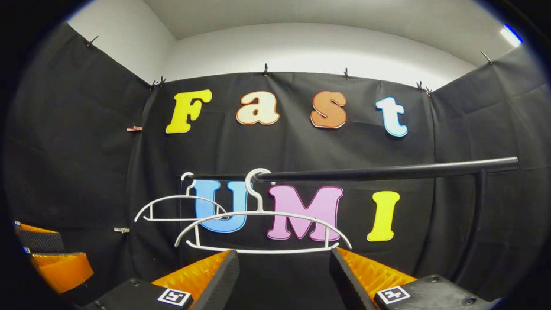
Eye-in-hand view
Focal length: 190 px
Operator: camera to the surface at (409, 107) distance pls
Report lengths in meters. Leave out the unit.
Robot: 1.065
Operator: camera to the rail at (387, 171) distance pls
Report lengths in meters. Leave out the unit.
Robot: 0.212
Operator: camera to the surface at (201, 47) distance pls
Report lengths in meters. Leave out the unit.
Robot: 1.306
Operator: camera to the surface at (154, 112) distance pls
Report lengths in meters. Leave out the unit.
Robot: 1.033
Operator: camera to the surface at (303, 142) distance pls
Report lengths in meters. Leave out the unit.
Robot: 0.990
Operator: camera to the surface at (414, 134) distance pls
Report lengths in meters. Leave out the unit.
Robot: 0.991
